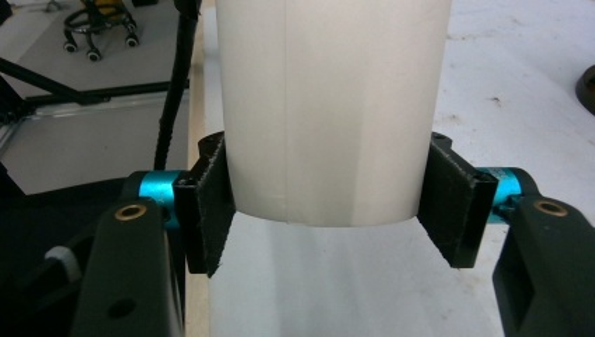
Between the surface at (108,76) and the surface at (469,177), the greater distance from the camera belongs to the surface at (108,76).
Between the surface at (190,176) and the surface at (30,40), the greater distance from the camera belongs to the surface at (30,40).
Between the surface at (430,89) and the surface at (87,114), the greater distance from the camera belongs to the surface at (87,114).
